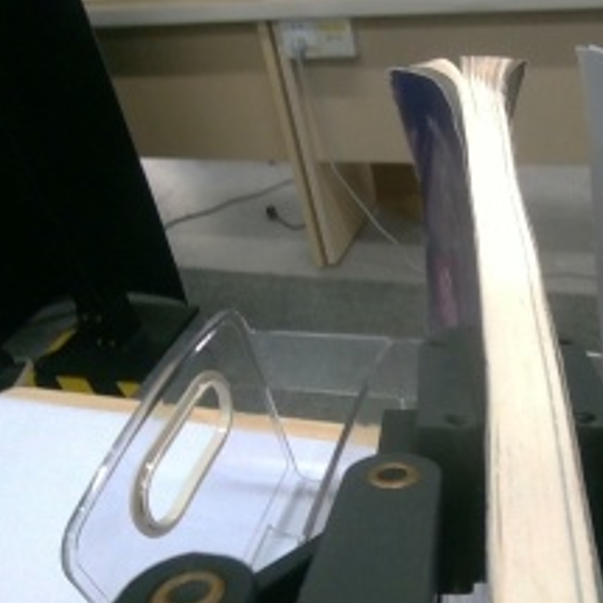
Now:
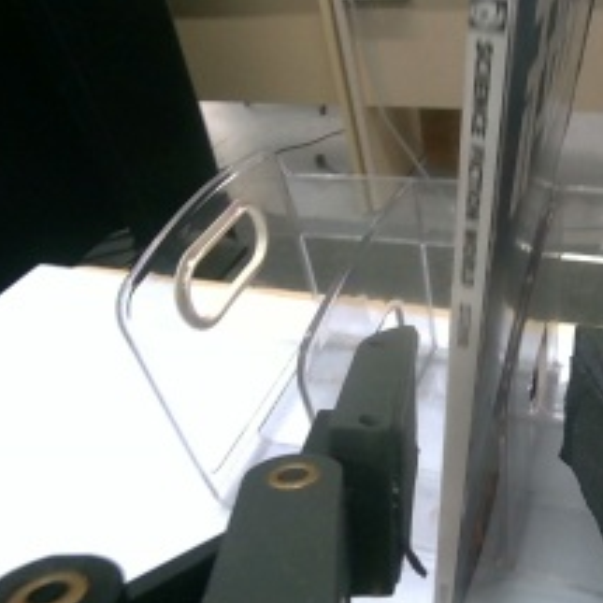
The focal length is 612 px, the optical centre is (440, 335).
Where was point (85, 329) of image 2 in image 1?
[24, 477]
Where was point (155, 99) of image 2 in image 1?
[96, 166]
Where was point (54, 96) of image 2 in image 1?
out of view
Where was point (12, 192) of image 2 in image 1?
out of view
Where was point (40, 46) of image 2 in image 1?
out of view
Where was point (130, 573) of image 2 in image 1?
out of view
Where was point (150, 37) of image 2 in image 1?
[88, 105]
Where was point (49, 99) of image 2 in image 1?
out of view
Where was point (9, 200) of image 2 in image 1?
out of view
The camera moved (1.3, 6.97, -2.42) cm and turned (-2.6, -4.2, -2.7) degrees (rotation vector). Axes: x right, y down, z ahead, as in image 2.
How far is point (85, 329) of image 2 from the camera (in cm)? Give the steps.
Same point in image 1: (24, 477)
Lens distortion: small
With the camera's turn undone = (24, 477) rotated by (2.6, 4.2, 2.7) degrees = (85, 425)
Shift in y = 425 − 329 = 96 px
Pixels from centre = 425 − 335 = 90 px
Depth = (focal length × move down − pixels from centre × move ahead) / shift = (612 × 6.97 − 90 × (-2.42)) / 96 = (4265.64 − (-217.8)) / 96 = 4483.44 / 96 = 46.7 cm
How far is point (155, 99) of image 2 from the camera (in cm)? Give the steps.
Same point in image 1: (96, 166)
Lens distortion: small
With the camera's turn undone = (96, 166) rotated by (2.6, 4.2, 2.7) degrees = (157, 128)
Shift in y = 128 − 99 = 29 px
Pixels from centre = 128 − 335 = -207 px
Depth = (focal length × move down − pixels from centre × move ahead) / shift = (612 × 6.97 − (-207) × (-2.42)) / 29 = (4265.64 − 500.94) / 29 = 3764.7 / 29 = 129.8 cm
